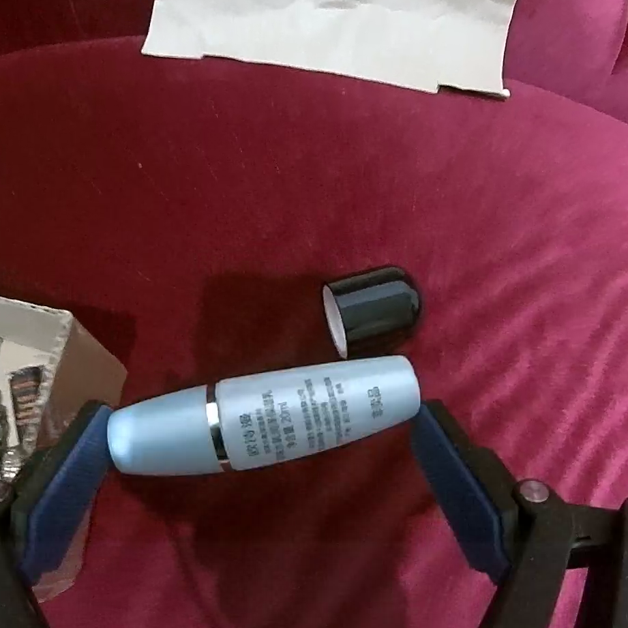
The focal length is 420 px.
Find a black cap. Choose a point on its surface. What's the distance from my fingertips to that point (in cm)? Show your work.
Where the fingertips would meet: at (268, 407), depth ≈ 12.9 cm
Black cap: at (374, 307), depth ≈ 17.0 cm
Ahead = object depth − fingertip depth = 17.0 − 12.9 = 4.1 cm
Right of the fingertips ≈ 4.4 cm
Down from the fingertips ≈ -3.0 cm
Straight-line distance = √(ahead² + right² + down²) = √(4.1² + 4.4² + (-3.0)²) = 6.7 cm
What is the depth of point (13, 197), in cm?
25.0
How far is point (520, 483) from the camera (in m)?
0.071
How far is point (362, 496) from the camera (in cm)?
16.9
